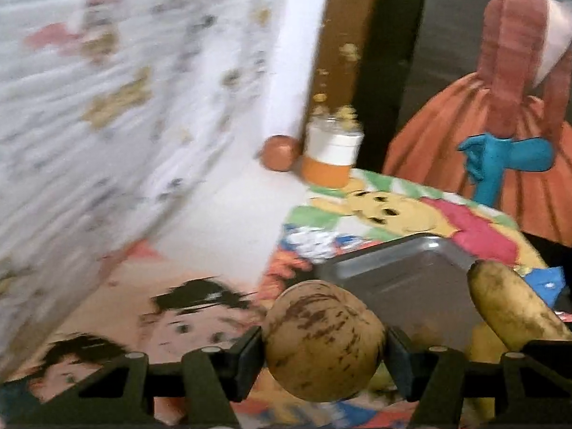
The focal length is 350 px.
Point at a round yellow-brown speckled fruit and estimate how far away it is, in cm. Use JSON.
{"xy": [321, 340], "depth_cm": 12.8}
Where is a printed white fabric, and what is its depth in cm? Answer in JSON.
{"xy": [84, 110], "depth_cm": 16.3}
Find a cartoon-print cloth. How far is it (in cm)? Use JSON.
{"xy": [397, 214], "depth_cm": 52.1}
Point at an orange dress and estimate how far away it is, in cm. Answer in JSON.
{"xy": [530, 192], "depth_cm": 78.3}
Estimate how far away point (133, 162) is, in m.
0.237
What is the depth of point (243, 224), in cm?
40.9
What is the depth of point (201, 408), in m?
0.068
